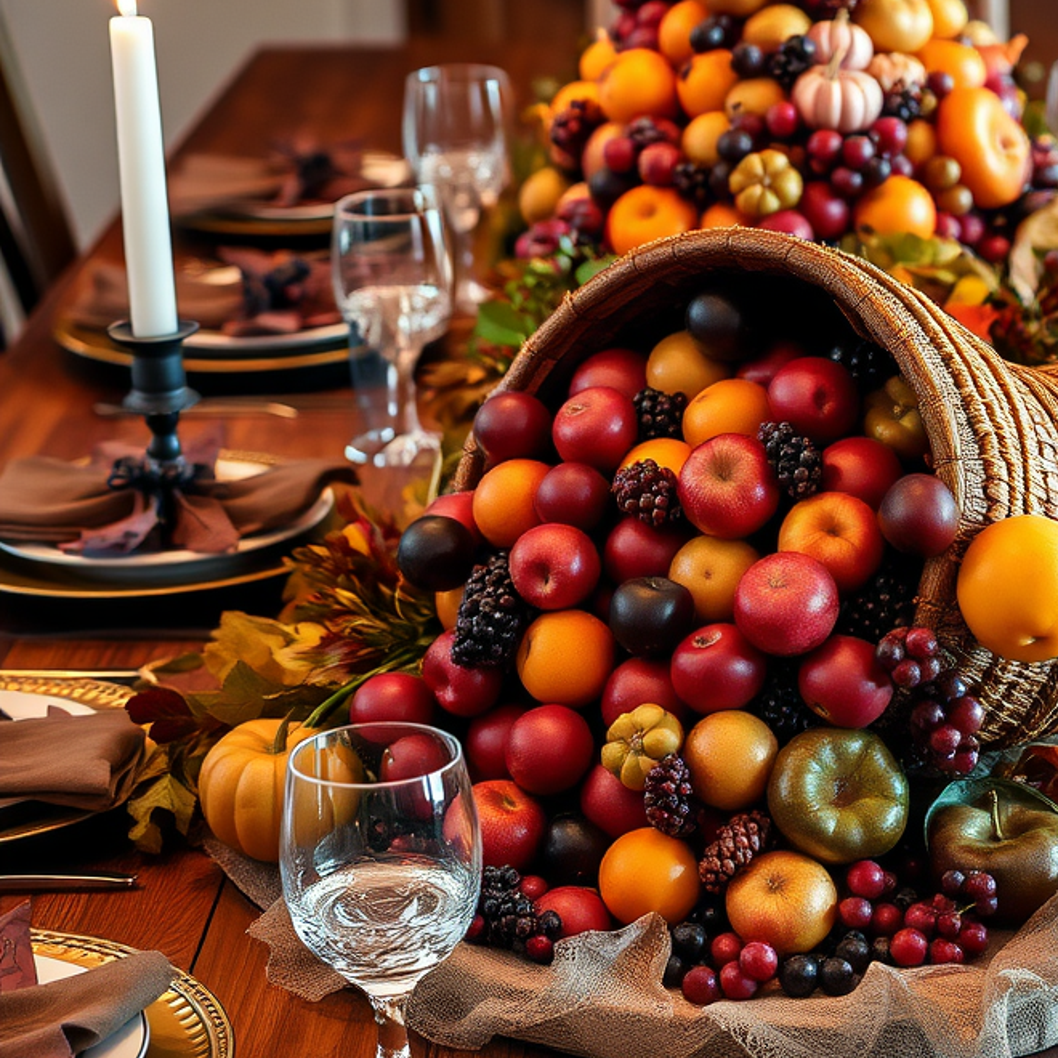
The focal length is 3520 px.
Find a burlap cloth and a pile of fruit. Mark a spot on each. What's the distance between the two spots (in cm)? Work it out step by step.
Burlap cloth: at (799, 1034), depth ≈ 134.0 cm
Pile of fruit: at (720, 653), depth ≈ 140.0 cm
Difference across the image ≈ 14.7 cm
Depth difference = 140.0 - 134.0 = 6.0 cm
Straight-line distance = √(difference across the image² + depth difference²) = √(14.7² + 6.0²) = 15.9 cm
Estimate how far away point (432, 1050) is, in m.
1.388
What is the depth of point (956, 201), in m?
1.926
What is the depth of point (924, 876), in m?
1.438
